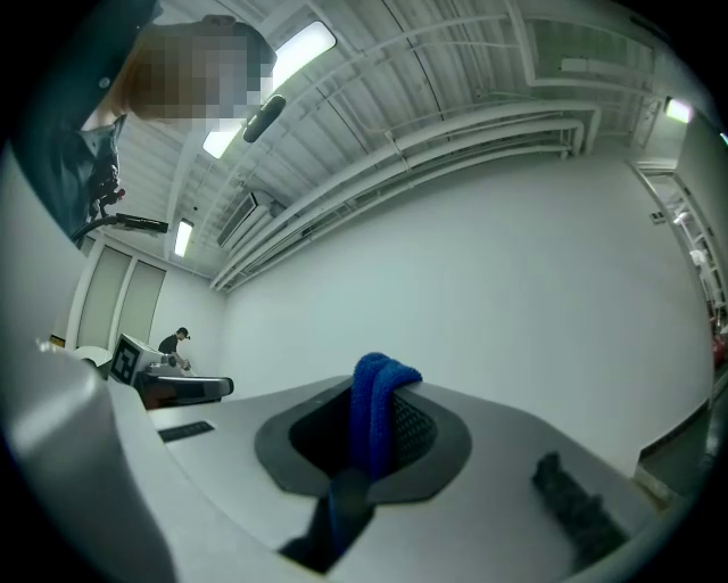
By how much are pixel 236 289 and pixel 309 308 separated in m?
2.972

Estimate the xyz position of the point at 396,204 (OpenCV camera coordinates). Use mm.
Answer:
(271, -780, 1449)

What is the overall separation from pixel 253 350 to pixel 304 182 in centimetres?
234.0

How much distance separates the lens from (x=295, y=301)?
73.37 inches

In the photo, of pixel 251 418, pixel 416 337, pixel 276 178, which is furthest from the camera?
pixel 276 178

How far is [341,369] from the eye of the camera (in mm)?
1264

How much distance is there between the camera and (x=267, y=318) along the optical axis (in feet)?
7.007

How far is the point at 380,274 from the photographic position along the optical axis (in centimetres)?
131.7

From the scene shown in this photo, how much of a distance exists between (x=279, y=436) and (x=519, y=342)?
107.3 cm

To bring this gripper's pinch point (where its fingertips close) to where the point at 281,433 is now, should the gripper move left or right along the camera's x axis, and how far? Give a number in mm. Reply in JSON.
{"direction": "left", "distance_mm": 26}

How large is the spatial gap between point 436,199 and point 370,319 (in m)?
1.081

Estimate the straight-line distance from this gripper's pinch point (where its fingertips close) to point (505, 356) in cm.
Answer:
99.8

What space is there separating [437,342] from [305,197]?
1.551 m

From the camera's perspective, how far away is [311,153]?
1.279 meters

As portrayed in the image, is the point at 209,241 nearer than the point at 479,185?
No

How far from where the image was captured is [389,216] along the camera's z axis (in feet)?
4.736

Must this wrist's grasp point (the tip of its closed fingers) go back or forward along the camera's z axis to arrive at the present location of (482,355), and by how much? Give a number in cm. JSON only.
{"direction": "forward", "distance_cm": 67.8}

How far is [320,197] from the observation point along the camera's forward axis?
1.748 metres

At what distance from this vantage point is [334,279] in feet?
5.213

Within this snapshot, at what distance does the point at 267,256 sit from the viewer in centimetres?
242.8

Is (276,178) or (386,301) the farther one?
(276,178)

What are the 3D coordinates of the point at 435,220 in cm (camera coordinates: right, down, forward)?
(51.5, -52.5, 118.4)

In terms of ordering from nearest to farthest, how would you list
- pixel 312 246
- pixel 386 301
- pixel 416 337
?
pixel 416 337 → pixel 386 301 → pixel 312 246

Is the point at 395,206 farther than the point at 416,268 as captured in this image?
Yes

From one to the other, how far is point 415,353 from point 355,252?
1.006 m

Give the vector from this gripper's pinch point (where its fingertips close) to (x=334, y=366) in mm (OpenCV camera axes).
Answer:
(-249, 562, 1199)

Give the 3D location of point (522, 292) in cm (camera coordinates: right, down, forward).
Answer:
(85.8, 1.1, 74.8)
